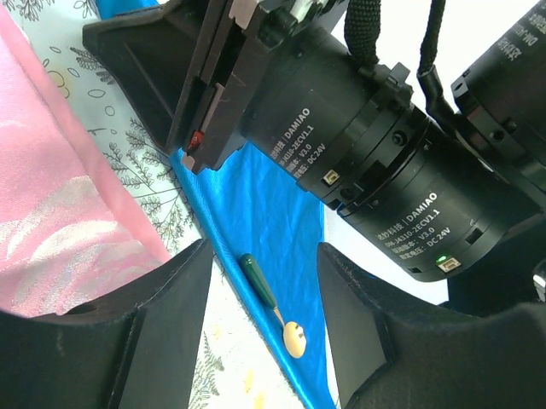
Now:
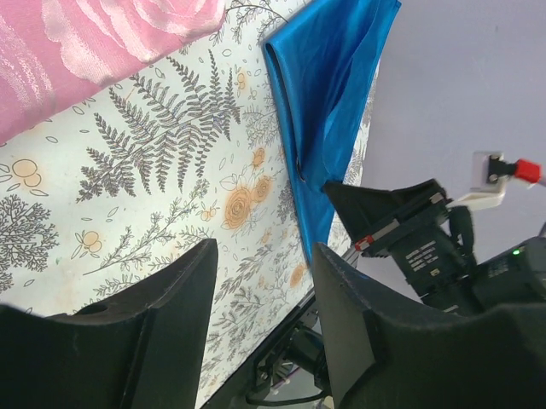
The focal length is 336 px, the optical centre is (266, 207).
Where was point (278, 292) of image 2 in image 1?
out of view
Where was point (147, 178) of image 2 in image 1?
out of view
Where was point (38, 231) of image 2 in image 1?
out of view
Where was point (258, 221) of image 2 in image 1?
out of view
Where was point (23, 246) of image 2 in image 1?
out of view
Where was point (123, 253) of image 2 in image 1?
out of view
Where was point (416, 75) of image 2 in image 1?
hidden
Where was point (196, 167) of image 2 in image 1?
out of view
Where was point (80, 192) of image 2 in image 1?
out of view
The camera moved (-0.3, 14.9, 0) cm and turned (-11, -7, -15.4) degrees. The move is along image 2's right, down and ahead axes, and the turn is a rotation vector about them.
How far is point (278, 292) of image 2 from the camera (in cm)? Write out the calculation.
Match in image 1: out of view, so can't triangulate
Depth ≈ 48.3 cm
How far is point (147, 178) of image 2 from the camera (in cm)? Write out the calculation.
Match in image 1: out of view, so can't triangulate
Depth ≈ 23.9 cm
